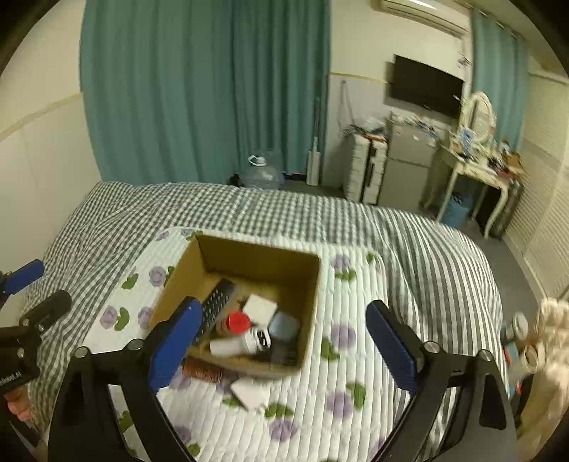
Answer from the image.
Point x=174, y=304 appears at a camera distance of 32 cm.
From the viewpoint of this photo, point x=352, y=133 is 167 cm away.
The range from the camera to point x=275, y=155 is 198 cm.
